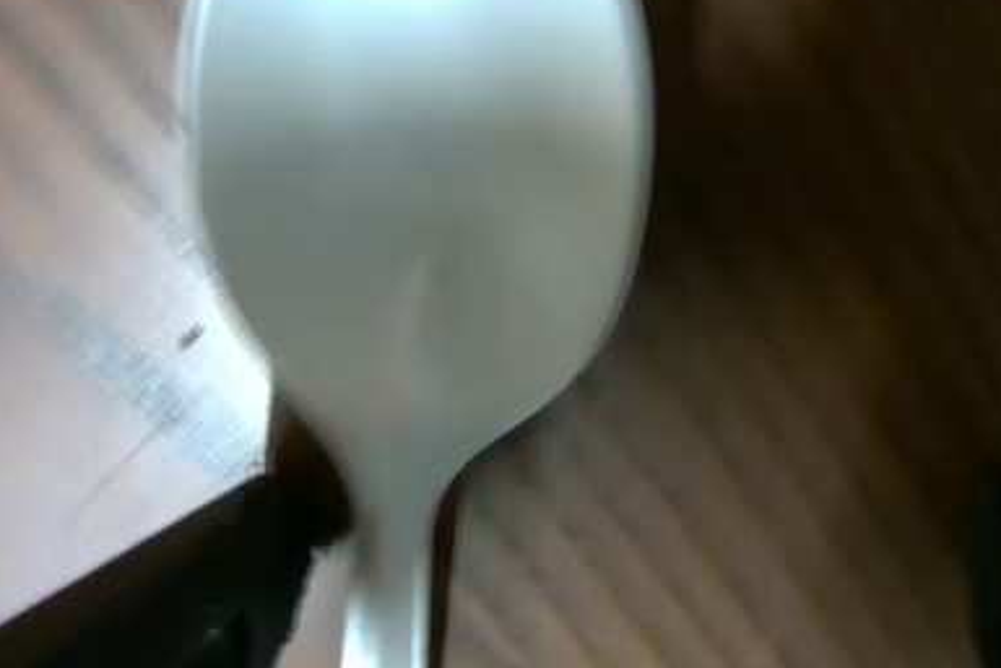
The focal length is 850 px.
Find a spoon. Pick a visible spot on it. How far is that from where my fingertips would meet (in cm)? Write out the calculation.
Where the fingertips would meet: pixel (617, 524), depth ~ 9.5 cm
Spoon: pixel (419, 97), depth ~ 6.8 cm
Ahead = object depth - fingertip depth = 6.8 - 9.5 = -2.7 cm
Right of the fingertips ~ -1.6 cm
Down from the fingertips ~ -4.4 cm
Total distance = sqrt(ahead**2 + right**2 + down**2) = sqrt((-2.7)**2 + (-1.6)**2 + (-4.4)**2) = 5.4 cm
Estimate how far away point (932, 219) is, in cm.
8.1
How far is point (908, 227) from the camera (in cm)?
8.2
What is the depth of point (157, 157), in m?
0.079
